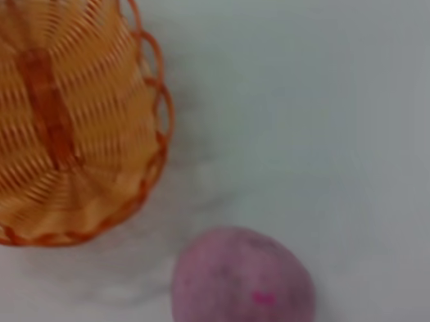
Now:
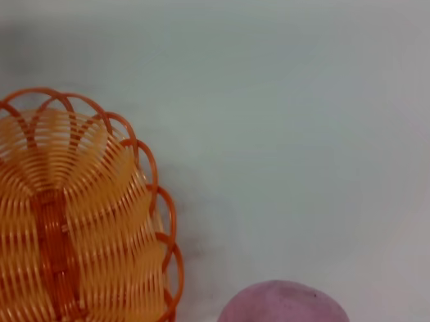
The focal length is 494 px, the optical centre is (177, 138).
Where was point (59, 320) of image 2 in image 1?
[57, 169]
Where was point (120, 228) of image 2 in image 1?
[109, 81]
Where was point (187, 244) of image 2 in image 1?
[177, 96]
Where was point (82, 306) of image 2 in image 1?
[78, 156]
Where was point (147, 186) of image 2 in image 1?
[131, 34]
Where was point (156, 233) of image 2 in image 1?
[145, 79]
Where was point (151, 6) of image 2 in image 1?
out of view
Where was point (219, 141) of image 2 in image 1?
out of view
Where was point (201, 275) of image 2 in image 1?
[192, 124]
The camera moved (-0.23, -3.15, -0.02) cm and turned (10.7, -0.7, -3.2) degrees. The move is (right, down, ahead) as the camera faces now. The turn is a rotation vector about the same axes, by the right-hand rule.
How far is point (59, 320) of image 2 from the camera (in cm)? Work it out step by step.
Same point in image 1: (57, 169)
Lens distortion: small
Without the rotation = (57, 169) rotated by (-10.7, 0.7, 3.2) degrees = (56, 257)
Parallax in y = 257 - 320 = -63 px
Pixels from centre = 257 - 138 = 119 px
Depth = (focal length × move down - pixels from centre × move ahead) / parallax = (494 × (-3.15) - 119 × (-0.02)) / (-63) = (-1556.1 - (-2.38)) / (-63) = -1553.72 / (-63) = 24.7 cm
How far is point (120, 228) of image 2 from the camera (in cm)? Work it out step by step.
Same point in image 1: (109, 81)
Lens distortion: small
Without the rotation = (109, 81) rotated by (-10.7, 0.7, 3.2) degrees = (116, 170)
Parallax in y = 170 - 228 = -58 px
Pixels from centre = 170 - 138 = 32 px
Depth = (focal length × move down - pixels from centre × move ahead) / parallax = (494 × (-3.15) - 32 × (-0.02)) / (-58) = (-1556.1 - (-0.64)) / (-58) = -1555.46 / (-58) = 26.8 cm
